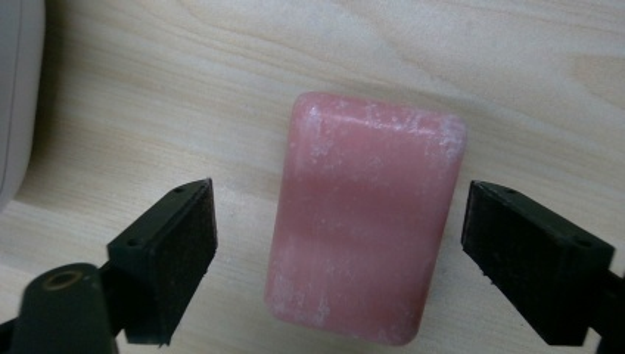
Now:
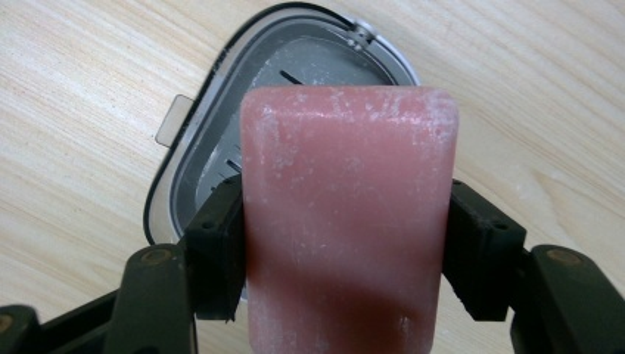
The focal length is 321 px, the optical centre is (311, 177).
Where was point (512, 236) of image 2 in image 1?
on the gripper
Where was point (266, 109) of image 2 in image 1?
moved
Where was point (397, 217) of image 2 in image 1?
moved
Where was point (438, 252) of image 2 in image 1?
on the gripper
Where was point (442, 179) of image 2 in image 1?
moved
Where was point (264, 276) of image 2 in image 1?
moved
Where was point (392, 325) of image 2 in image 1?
moved
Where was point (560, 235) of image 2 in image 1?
[417, 78]
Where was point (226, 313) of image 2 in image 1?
on the gripper
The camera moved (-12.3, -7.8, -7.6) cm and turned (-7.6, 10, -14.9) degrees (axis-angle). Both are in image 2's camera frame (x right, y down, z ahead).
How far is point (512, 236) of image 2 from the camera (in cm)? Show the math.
In image 1: it moves with the camera, so can't triangulate
Depth by eye ≈ 7.0 cm
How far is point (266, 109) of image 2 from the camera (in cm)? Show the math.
In image 1: it moved, so can't triangulate
Depth by eye ≈ 7.1 cm
